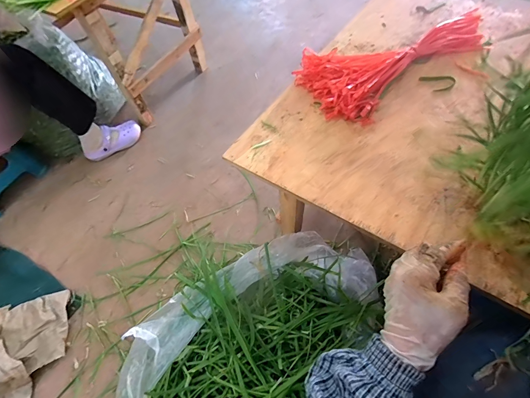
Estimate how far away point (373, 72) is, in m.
0.510
